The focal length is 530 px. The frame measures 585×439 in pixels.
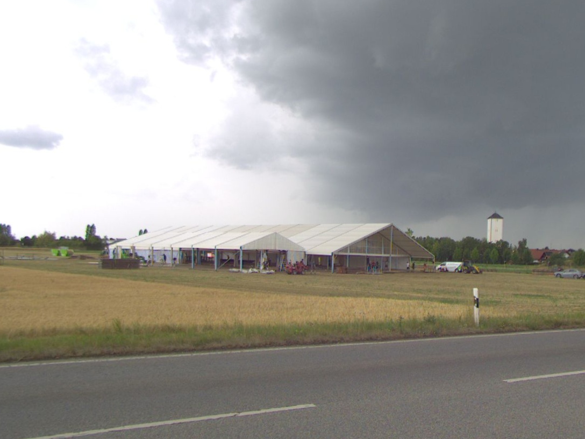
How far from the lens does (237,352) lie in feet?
28.6

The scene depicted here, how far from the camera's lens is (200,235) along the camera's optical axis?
77.6 m

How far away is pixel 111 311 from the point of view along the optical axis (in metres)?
14.3

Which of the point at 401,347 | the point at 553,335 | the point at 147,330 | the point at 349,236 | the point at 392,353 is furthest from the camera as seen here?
the point at 349,236

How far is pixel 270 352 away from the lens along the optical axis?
8804 millimetres

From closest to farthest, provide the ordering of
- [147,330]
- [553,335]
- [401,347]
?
[401,347], [147,330], [553,335]

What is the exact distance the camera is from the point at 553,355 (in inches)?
337

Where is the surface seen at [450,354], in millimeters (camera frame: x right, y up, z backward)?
(2647, -2172, -8568)

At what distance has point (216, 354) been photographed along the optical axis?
862 cm

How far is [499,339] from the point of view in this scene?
10.5 meters

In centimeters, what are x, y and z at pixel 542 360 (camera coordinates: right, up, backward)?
(401, -216, -807)

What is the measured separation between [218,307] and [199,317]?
3.07 meters

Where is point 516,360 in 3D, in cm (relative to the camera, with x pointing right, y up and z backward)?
(365, -218, -822)

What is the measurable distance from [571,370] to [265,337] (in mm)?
5335

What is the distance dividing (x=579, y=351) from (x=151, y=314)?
1001 cm

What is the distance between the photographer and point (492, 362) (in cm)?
794

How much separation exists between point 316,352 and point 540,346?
4337 mm

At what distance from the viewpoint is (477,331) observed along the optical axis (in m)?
11.7

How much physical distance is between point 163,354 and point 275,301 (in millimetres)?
10631

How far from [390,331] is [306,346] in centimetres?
259

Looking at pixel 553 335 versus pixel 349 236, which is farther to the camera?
pixel 349 236

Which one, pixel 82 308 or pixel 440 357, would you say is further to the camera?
pixel 82 308

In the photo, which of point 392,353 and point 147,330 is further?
point 147,330
